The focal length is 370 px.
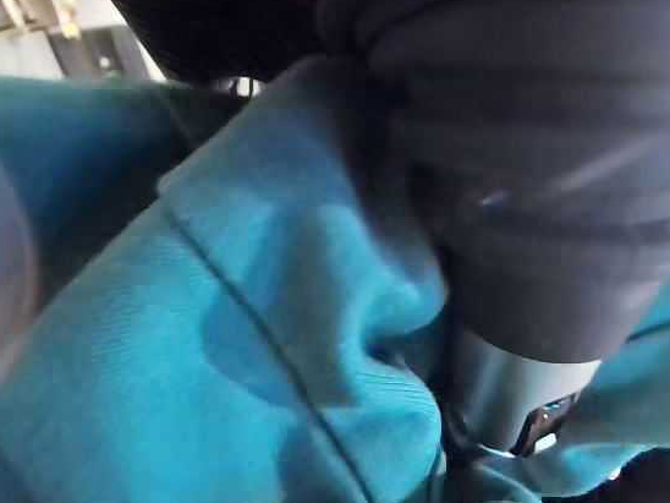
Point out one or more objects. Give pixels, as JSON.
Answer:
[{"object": "teal cloth", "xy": [180, 382]}]

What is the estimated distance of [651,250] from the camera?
59 millimetres

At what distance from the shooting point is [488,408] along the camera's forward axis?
7.4 centimetres

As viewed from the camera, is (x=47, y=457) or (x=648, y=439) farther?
(x=648, y=439)

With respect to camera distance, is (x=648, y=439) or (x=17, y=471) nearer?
(x=17, y=471)

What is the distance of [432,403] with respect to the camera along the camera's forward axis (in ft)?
0.22

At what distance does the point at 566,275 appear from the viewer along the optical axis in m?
0.06

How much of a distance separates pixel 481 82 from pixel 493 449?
76 millimetres

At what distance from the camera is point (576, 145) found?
5.4 centimetres

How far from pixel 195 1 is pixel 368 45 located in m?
0.08

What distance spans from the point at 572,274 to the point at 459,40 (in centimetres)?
4.2

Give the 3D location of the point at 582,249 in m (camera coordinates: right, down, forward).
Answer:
(0.040, 0.000, 0.060)

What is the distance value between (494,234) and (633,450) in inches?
2.64

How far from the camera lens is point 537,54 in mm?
52

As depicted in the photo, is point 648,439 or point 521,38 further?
point 648,439

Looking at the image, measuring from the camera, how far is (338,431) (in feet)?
0.21

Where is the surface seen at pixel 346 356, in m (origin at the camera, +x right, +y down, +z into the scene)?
(0.002, 0.018, 0.061)

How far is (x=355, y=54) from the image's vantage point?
0.07m
